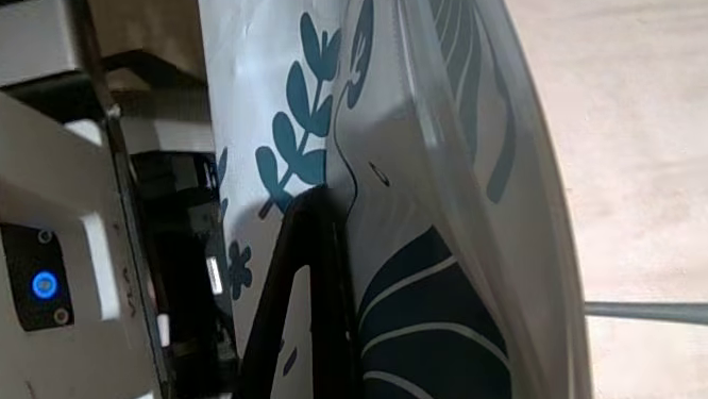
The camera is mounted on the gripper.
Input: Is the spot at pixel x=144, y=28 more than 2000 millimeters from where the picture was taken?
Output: nope
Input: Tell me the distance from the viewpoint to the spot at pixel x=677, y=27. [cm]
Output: 29.4 centimeters
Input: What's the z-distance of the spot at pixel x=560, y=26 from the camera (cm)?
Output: 29.5 centimeters
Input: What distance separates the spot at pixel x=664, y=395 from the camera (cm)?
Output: 27.8 centimeters
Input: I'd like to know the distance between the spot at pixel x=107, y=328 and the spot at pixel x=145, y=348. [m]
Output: 0.066 meters
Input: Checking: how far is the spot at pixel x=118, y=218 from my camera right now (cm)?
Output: 42.3 centimeters
